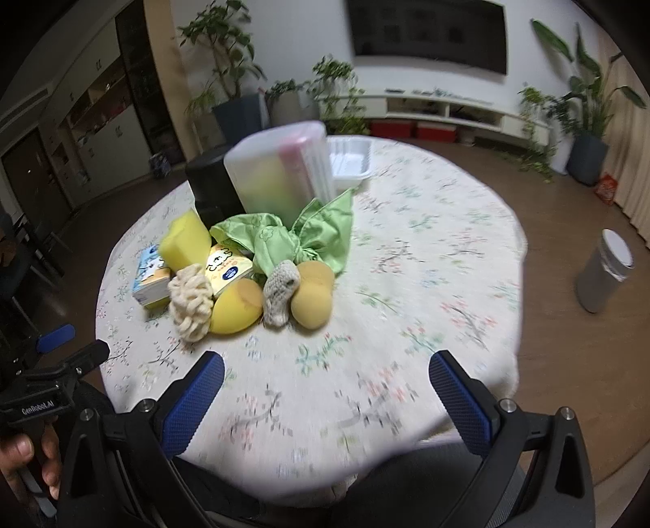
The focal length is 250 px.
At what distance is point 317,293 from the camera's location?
195 millimetres

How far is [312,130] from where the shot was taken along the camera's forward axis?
0.703 ft

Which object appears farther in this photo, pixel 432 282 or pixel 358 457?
pixel 432 282

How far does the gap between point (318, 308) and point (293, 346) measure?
4.1 cm

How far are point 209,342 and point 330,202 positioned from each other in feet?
0.612

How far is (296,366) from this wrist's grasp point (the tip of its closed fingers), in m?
0.072

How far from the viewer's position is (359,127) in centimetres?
159.2

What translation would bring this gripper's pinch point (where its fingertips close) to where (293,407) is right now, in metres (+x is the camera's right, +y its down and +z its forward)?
(-0.025, 0.056, 0.037)

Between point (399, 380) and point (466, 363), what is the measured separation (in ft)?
0.189

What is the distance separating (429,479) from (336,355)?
0.120 metres

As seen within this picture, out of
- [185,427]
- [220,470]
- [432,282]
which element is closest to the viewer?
[185,427]

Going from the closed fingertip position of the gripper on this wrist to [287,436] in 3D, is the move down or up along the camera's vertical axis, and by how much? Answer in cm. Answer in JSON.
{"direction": "down", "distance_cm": 7.3}

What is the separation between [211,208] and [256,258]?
0.112m

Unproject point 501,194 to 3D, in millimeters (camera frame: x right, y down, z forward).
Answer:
(1030, -516, 1137)

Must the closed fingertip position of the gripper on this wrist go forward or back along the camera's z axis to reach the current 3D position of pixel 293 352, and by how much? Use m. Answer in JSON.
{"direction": "forward", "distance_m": 0.069}

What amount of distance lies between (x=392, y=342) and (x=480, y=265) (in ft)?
0.453

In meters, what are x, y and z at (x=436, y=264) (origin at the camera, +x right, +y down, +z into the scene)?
(0.115, -0.018, 0.242)

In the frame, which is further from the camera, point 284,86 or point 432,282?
point 284,86

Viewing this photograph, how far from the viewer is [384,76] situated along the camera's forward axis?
1.493 m

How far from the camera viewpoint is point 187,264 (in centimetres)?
21.8

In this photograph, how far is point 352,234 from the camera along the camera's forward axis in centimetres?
28.9

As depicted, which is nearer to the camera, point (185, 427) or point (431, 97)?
point (185, 427)

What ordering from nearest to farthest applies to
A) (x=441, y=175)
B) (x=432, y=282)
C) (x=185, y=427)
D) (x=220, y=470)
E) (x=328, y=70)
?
(x=185, y=427) → (x=220, y=470) → (x=432, y=282) → (x=441, y=175) → (x=328, y=70)

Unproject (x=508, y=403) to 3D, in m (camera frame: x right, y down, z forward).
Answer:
(0.062, 0.042, 0.061)

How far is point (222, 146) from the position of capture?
0.267 meters

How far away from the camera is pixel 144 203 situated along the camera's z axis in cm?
172.2

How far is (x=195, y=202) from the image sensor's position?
0.921 feet
